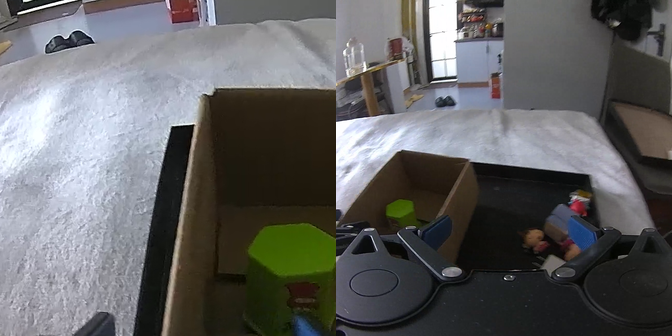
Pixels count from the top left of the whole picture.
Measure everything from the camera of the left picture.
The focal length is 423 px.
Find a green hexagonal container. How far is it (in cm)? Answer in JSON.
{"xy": [292, 279], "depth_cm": 18.7}
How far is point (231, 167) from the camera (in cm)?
26.9
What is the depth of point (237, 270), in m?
0.25
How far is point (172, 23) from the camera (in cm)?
194.1
